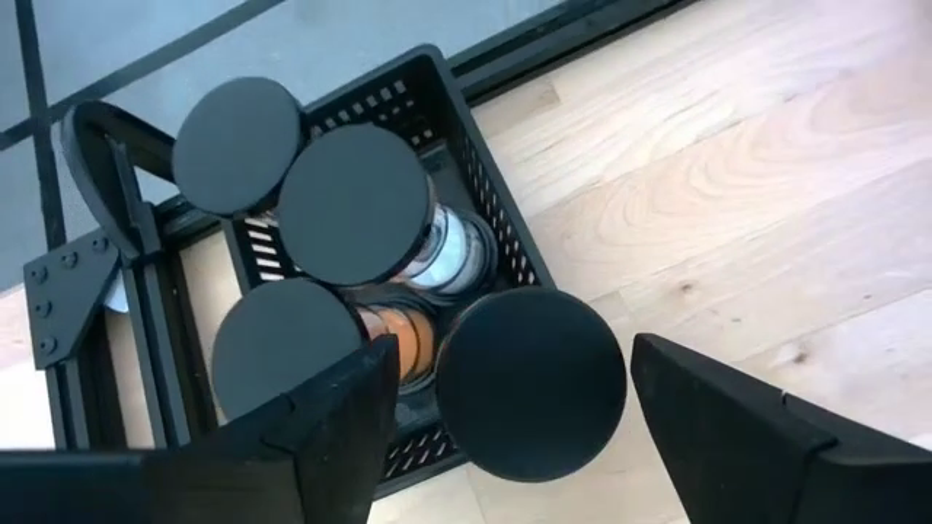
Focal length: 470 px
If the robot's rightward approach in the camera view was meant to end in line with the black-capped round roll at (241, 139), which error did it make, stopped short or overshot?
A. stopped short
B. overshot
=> B. overshot
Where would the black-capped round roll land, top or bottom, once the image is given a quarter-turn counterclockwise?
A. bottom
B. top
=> A. bottom
